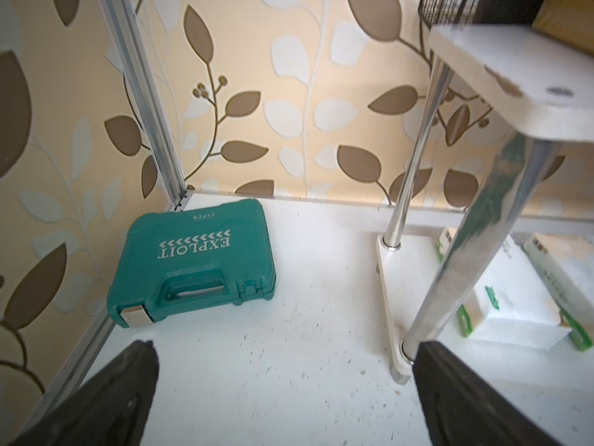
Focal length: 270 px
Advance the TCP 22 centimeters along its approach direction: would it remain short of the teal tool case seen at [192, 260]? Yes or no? Yes
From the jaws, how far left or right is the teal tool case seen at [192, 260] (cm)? 14.8 centimeters left.
